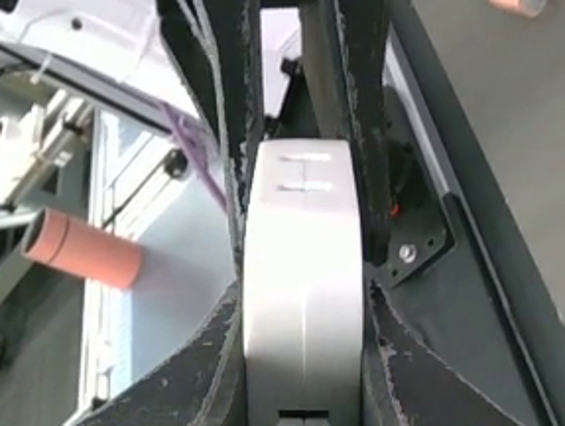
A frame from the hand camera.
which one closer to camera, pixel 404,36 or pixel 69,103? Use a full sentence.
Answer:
Between pixel 404,36 and pixel 69,103, the one that comes first in depth is pixel 404,36.
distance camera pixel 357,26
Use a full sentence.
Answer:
The distance from the camera to pixel 357,26 comes out to 0.141 metres.
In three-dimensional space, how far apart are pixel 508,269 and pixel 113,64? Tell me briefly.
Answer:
The 3D distance between pixel 508,269 and pixel 113,64 comes to 0.303 metres.
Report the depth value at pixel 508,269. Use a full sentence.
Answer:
In this image, the depth of pixel 508,269 is roughly 0.533 metres.
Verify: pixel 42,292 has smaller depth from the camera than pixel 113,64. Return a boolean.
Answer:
false
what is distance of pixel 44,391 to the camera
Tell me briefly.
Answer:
Measured from the camera, pixel 44,391 is 3.167 metres away.
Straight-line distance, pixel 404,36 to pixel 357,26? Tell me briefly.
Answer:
Going straight from pixel 404,36 to pixel 357,26 covers 0.613 metres.
